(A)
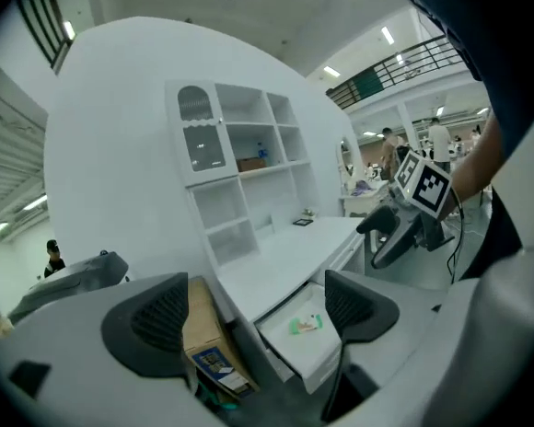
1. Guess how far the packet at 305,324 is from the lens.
53.3 centimetres
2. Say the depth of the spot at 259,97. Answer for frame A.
94.9 centimetres
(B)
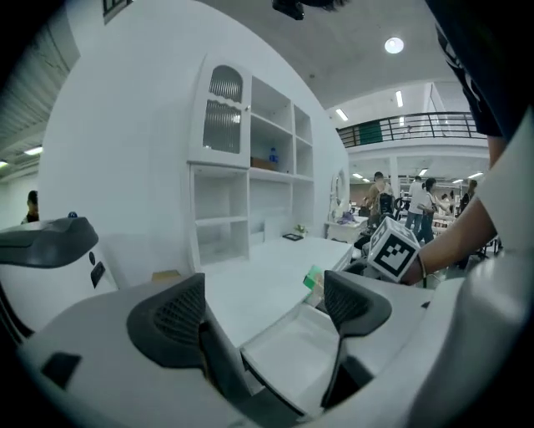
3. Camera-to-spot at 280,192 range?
121.8 centimetres
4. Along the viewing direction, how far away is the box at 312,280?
24.5 centimetres
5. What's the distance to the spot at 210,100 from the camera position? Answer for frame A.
65.9 centimetres
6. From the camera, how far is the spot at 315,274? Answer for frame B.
26.9 centimetres
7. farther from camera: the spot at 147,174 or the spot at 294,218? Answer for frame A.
the spot at 294,218
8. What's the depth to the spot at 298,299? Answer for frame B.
42.8 centimetres
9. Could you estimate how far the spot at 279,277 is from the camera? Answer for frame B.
58.3 centimetres
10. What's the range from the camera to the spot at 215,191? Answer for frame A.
98.9 centimetres
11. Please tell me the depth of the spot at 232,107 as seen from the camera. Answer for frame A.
101.0 centimetres
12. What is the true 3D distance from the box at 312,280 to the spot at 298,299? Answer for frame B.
26.8 centimetres
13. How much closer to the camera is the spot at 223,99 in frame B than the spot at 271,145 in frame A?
55.4 centimetres
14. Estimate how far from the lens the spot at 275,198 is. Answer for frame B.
118.6 centimetres
